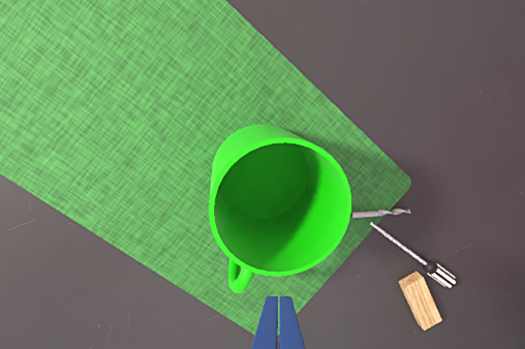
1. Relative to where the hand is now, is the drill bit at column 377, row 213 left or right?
Right
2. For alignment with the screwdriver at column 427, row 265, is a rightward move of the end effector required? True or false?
True
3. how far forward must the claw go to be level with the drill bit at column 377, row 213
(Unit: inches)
7.6 in
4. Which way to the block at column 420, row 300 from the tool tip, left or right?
Right
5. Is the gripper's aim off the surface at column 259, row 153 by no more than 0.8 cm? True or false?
False
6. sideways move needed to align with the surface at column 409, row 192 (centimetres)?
Right: 12.9 cm
